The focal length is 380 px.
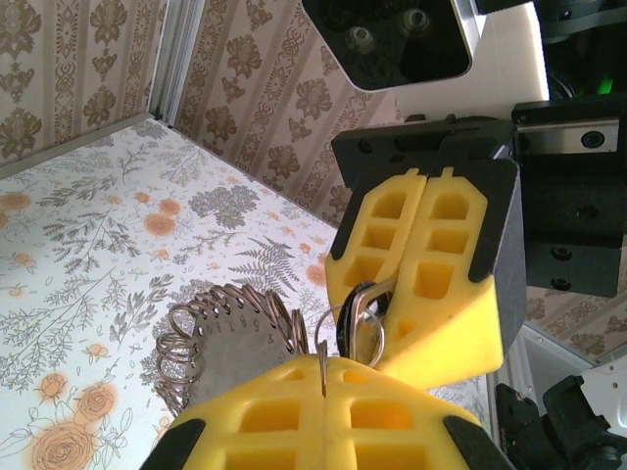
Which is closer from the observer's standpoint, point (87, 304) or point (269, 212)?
point (87, 304)

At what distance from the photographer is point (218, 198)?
1.999 feet

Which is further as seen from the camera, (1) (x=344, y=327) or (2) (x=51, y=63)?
(2) (x=51, y=63)

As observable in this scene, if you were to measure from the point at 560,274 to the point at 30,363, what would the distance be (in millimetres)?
408

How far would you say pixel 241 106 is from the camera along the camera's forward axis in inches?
27.79

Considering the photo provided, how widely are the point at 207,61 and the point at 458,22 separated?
0.678 metres

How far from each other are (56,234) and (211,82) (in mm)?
399

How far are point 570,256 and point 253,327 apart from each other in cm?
11.1

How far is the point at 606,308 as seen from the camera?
2.304 ft

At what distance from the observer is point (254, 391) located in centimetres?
7.4

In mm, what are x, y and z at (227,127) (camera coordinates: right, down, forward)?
(-172, -209, 737)

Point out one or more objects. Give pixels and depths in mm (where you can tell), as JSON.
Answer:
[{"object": "keyring", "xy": [226, 334]}, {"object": "key", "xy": [355, 317], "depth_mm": 92}]

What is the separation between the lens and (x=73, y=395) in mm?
333

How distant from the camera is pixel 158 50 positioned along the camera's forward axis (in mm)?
659

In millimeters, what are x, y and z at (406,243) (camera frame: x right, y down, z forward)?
(26, 2, 110)

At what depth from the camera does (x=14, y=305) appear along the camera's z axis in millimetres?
363

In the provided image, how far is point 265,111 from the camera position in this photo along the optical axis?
69.7cm
